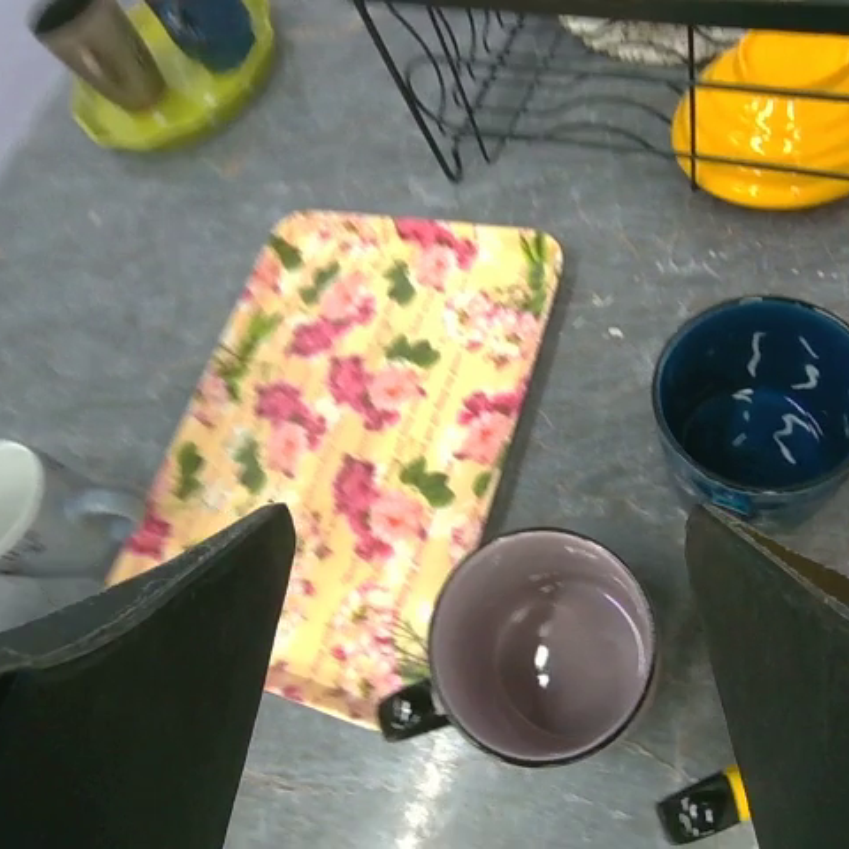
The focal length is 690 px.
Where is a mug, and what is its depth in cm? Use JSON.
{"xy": [542, 623], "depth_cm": 34.6}
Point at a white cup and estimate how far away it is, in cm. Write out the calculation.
Position in the image: (18, 513)
Opposite edges: (31, 573), (43, 455)
Size in the image = sqrt((43 - 31)^2 + (573 - 455)^2) = 119 px
Physical size: about 6.3 cm
Depth = focal length * physical size / size in the image = 690 * 6.3 / 119 = 36.5 cm
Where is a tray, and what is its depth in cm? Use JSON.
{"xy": [356, 402], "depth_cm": 42.1}
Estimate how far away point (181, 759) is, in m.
0.10
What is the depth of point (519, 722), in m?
0.31
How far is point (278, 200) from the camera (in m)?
0.52
